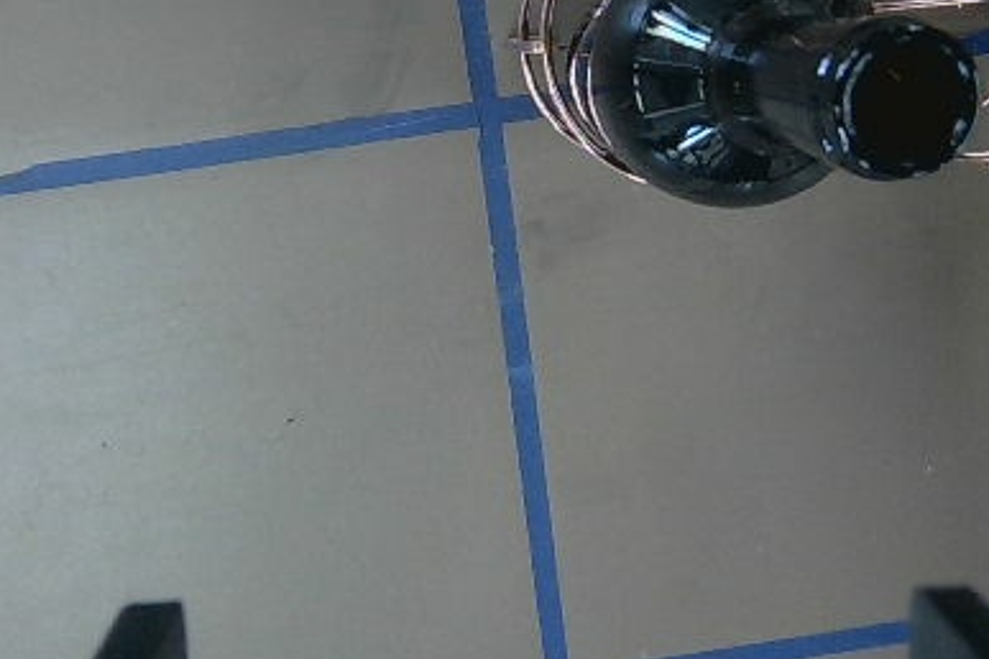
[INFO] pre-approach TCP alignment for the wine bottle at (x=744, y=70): right: 0.051 metres / up: 0.074 metres
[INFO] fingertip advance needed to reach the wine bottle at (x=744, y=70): 0.104 metres
